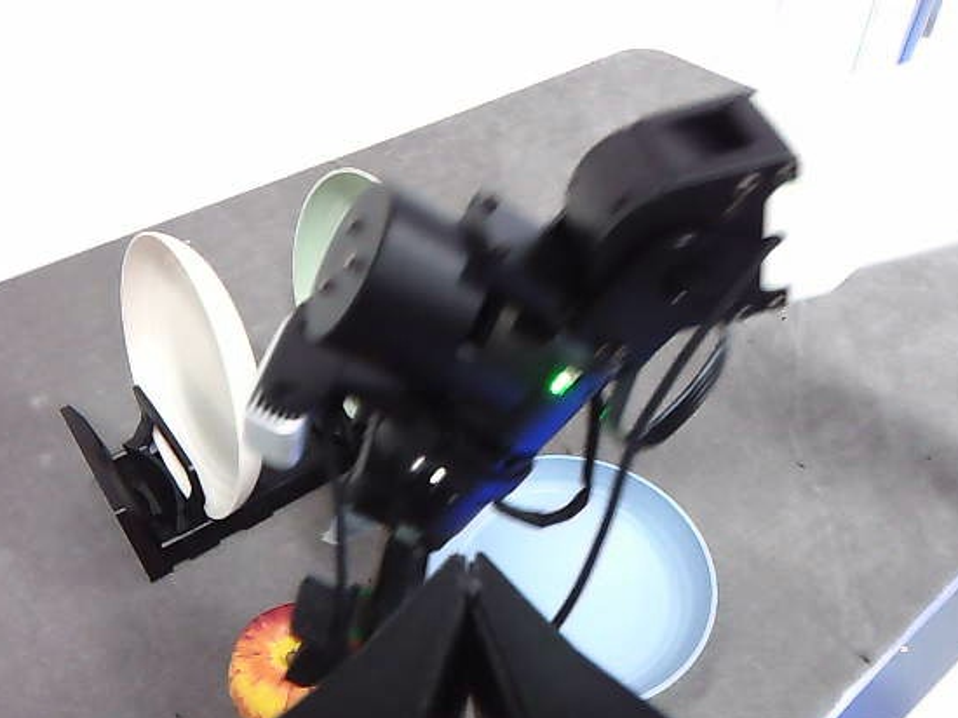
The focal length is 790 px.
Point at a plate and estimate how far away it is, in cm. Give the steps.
Location: (188, 352)
Opposite edges: (136, 235), (250, 492)
Apparent size = sqrt((250 - 136)^2 + (492 - 235)^2) = 281 px
True size: about 19.2 cm
Distance from the camera = focal length * true size / apparent size = 790 * 19.2 / 281 = 54.0 cm
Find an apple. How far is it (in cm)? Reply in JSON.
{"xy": [263, 696], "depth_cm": 44.0}
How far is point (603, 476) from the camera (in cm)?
59.7
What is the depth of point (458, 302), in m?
0.27
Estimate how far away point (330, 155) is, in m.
0.95
